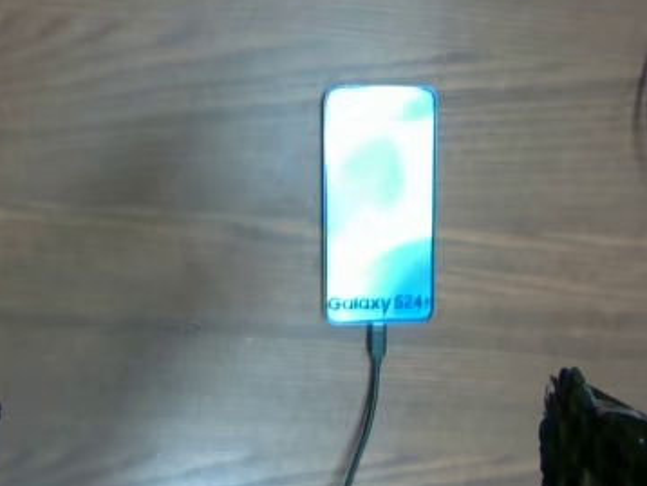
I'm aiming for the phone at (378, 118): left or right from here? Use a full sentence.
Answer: Measured against the claw, the phone at (378, 118) lies right.
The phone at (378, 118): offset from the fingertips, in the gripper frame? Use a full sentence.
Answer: The TCP reaches the phone at (378, 118) after a tool-frame translation of 6.9 cm to the right, 5.0 cm down and 30.4 cm forward.
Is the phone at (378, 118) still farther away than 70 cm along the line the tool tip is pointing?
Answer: no
